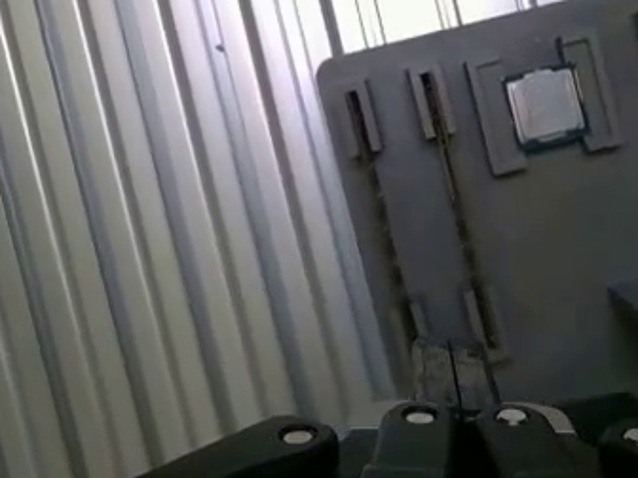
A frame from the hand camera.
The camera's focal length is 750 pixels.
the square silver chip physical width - 1.3 inches.
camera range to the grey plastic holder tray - 14.6 inches.
